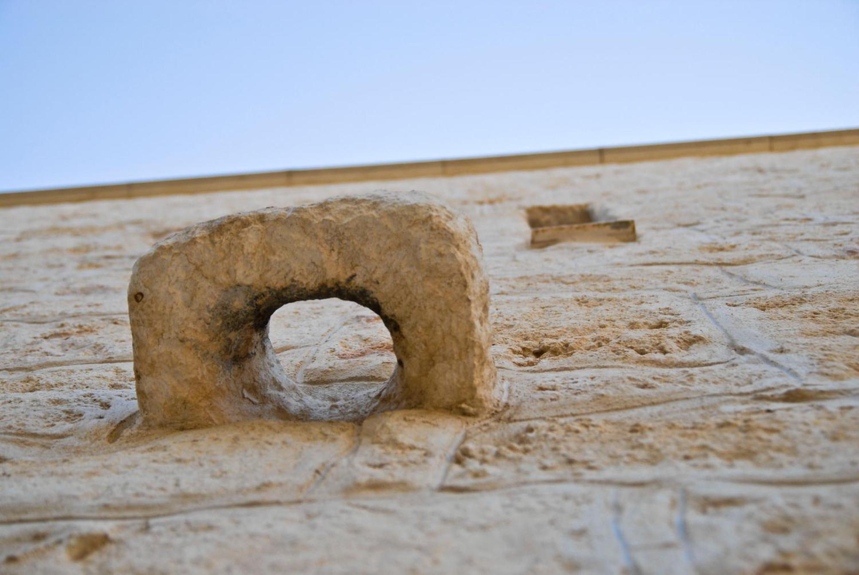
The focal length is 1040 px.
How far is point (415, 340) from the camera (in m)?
0.697
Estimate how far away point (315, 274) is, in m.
0.695
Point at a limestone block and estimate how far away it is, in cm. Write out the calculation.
Pixel: (298, 263)
Endpoints: (133, 328), (486, 287)
Size in the image = sqrt((486 - 133)^2 + (328 - 287)^2) = 355 px
Physical size: about 24.0 cm
Depth = focal length * physical size / size in the image = 1040 * 24.0 / 355 = 70.3 cm
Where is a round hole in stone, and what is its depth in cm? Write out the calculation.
Pixel: (333, 354)
Endpoints: (286, 305), (374, 396)
Size in the image = sqrt((374 - 286)^2 + (396 - 305)^2) = 127 px
Physical size: about 10.8 cm
Depth = focal length * physical size / size in the image = 1040 * 10.8 / 127 = 88.4 cm
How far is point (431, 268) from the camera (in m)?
0.680
